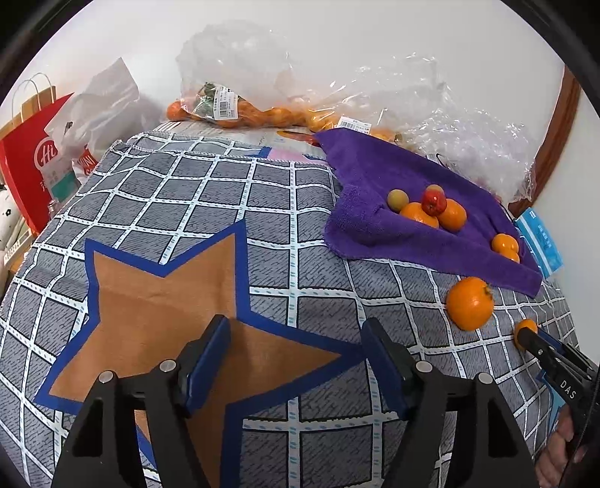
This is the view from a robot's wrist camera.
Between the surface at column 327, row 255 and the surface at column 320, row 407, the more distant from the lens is the surface at column 327, row 255.
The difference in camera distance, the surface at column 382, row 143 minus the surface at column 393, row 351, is 20.8 cm.
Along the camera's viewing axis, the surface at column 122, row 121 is 26.6 cm out.
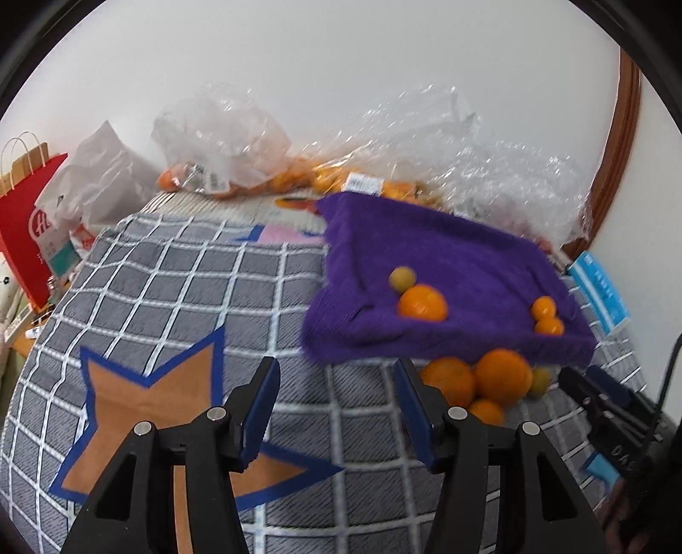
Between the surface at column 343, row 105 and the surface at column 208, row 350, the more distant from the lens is the surface at column 343, row 105.
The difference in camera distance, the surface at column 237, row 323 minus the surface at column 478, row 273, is -10.3 cm.
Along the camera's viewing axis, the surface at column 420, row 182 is 37.2 cm out.
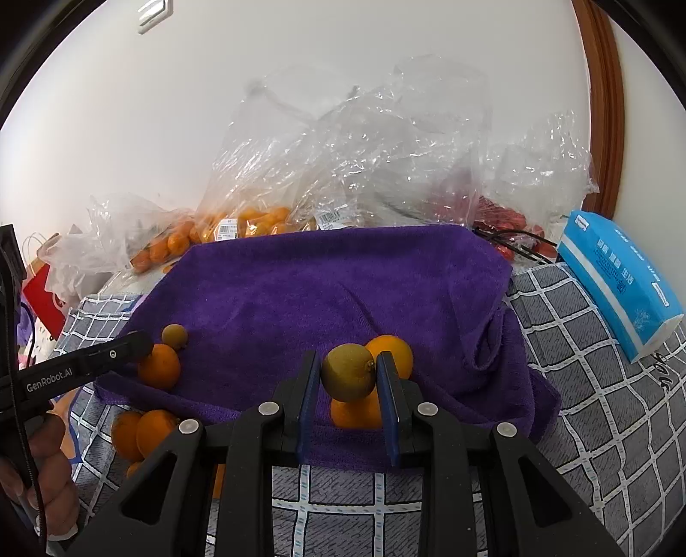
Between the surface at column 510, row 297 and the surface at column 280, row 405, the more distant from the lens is the surface at column 510, row 297.
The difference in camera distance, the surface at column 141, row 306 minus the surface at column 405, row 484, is 10.3 cm.
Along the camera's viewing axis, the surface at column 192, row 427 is 6.3 cm out.
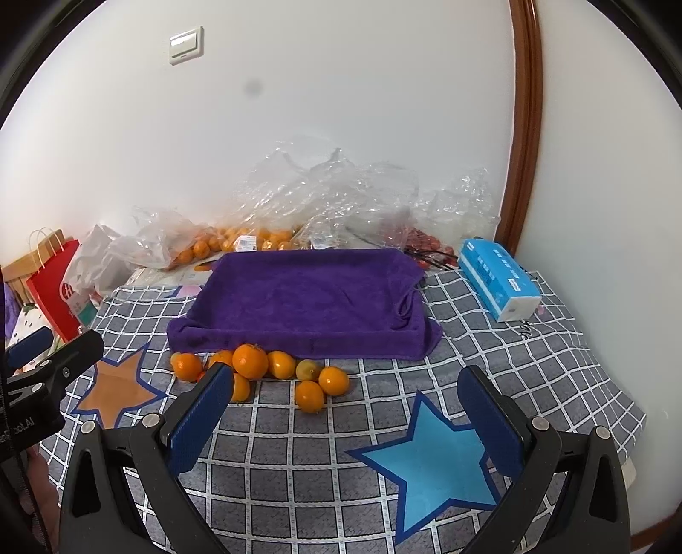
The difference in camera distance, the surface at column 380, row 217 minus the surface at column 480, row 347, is 12.8 cm.
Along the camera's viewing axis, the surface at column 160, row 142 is 44.0 cm out.
